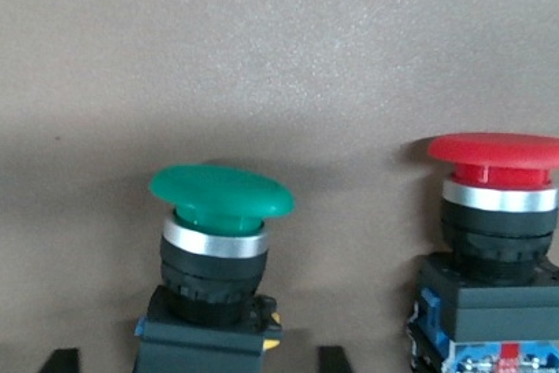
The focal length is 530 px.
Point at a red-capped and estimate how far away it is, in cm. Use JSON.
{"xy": [499, 161], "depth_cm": 13.0}
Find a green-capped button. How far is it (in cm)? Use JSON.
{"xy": [219, 199], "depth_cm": 13.3}
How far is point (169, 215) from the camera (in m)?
0.141
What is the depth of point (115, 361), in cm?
16.5
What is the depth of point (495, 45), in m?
0.157
